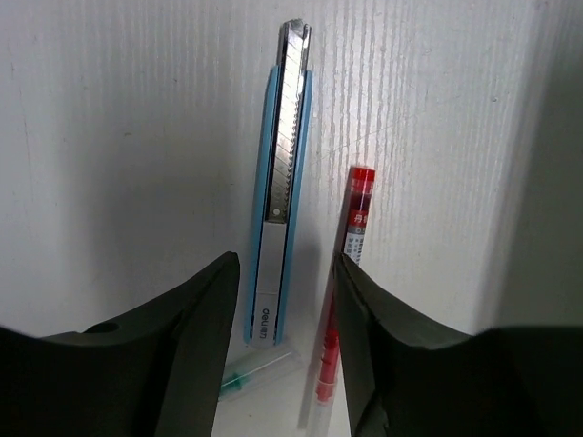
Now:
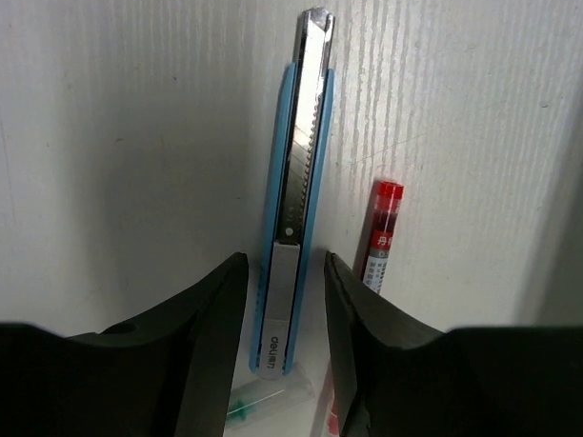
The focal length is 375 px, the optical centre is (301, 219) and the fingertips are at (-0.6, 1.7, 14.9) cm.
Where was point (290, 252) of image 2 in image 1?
[278, 230]
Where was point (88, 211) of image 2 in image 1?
[97, 199]
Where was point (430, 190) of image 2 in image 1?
[399, 175]
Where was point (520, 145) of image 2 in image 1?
[476, 134]
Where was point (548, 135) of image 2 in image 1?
[499, 125]
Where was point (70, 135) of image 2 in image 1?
[84, 131]
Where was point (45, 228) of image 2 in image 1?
[59, 215]
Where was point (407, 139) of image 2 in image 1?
[377, 130]
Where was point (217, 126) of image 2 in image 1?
[212, 120]
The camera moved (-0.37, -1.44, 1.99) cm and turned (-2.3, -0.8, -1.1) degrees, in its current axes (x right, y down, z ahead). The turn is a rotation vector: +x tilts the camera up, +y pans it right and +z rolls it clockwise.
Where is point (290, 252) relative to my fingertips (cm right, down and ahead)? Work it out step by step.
In image 1: (278, 230)
Lens distortion: small
With the camera's turn undone = (278, 230) rotated by (2.3, 0.8, 1.1) degrees = (283, 215)
Shift in y = 215 - 252 = -37 px
Pixels from centre = 215 - 219 = -4 px
Depth = (focal length * move down - pixels from centre * move ahead) / shift = (375 * (-1.44) - (-4) * 1.99) / (-37) = (-540 - (-7.96)) / (-37) = -532.04 / (-37) = 14.4 cm
Right of the camera = (x - centre x) * depth / focal length = (290 - 301) * 14.4 / 375 = -0.4 cm
Down from the camera = (y - centre y) * depth / focal length = (252 - 219) * 14.4 / 375 = 1.3 cm
Offset = (right, down, depth) - fingertips = (-0.4, 1.3, 14.4) - (-0.6, 1.7, 14.9) = (0.2, -0.4, -0.5) cm
Would closing now pinch that exact spot? yes
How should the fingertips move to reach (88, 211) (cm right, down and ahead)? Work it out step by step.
In image 1: (97, 199)
Lens distortion: small
With the camera's turn undone = (97, 199) rotated by (2.3, 0.8, 1.1) degrees = (104, 180)
Shift in y = 180 - 211 = -31 px
Pixels from centre = 180 - 219 = -39 px
Depth = (focal length * move down - pixels from centre * move ahead) / shift = (375 * (-1.44) - (-39) * 1.99) / (-31) = (-540 - (-77.61)) / (-31) = -462.39 / (-31) = 14.9 cm
Right of the camera = (x - centre x) * depth / focal length = (88 - 301) * 14.9 / 375 = -8.5 cm
Down from the camera = (y - centre y) * depth / focal length = (211 - 219) * 14.9 / 375 = -0.3 cm
Offset = (right, down, depth) - fingertips = (-8.5, -0.3, 14.9) - (-0.6, 1.7, 14.9) = (-7.9, -2.0, 0.0) cm
Would closing now pinch that exact spot? no
